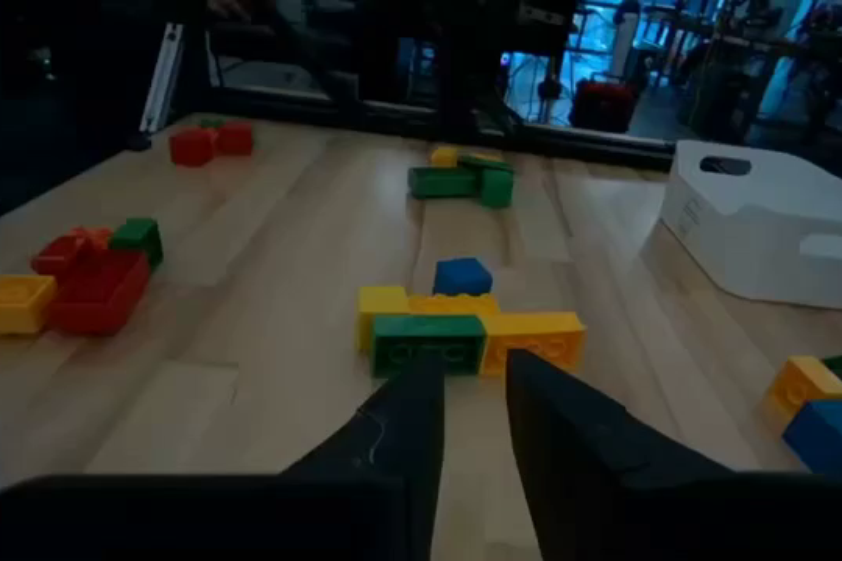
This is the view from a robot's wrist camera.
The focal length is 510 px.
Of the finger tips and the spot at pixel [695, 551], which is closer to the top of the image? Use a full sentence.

The finger tips are nearer the top of the image than the spot at pixel [695, 551].

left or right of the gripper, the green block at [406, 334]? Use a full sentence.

To center on the green block at [406, 334], the arm must translate left.

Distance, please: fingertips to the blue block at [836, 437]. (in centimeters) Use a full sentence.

The separation between the fingertips and the blue block at [836, 437] measures 25.6 centimeters.

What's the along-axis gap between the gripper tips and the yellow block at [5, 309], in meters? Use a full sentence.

The forward offset of the yellow block at [5, 309] from the gripper's fingertips along the tool axis is 0.156 meters.

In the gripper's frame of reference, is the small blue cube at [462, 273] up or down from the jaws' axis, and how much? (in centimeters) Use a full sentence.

The up/down offset of the small blue cube at [462, 273] from the tool axis, in the tool frame, is 6.0 centimeters down.

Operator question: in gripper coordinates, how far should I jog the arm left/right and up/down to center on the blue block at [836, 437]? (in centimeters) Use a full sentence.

In the gripper frame, pointing the fingers straight at the blue block at [836, 437] calls for a shift of 19.9 centimeters to the right and 11.0 centimeters down.

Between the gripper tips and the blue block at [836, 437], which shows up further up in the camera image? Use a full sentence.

The gripper tips are further up in the camera image.

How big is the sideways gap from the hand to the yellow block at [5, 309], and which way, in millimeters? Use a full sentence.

To line the gripper up with the yellow block at [5, 309], it needs to move 245 millimeters to the left.

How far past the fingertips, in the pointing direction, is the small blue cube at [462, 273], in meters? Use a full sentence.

Projected onto the approach axis, the distance from the fingertips to the small blue cube at [462, 273] comes to 0.233 meters.

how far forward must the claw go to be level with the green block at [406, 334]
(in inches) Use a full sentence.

Looking down the gripper's axis, the fingertips are behind the green block at [406, 334] by 6.2 inches.

